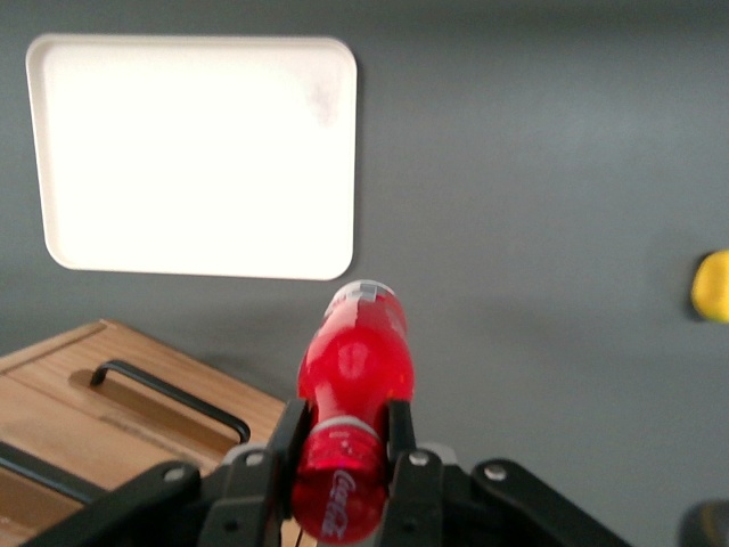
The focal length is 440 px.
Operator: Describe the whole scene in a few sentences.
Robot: A black gripper holds a red bottle with white lettering above a plain grey surface. A white rectangular tray with rounded corners lies at the upper left, and a wooden item with black handles is at the lower left. A yellow object is partly visible at the right edge, and part of a dark object shows in the bottom right corner.
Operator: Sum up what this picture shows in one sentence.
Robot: The picture shows a red bottle held in a black gripper over a grey surface, with a white tray, a wooden item with black handles and a yellow object nearby.
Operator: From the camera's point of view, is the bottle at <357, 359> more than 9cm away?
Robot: Yes
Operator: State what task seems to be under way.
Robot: The gripper seems to be picking up or moving a red bottle.
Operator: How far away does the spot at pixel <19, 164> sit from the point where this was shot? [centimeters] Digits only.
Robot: 51.8
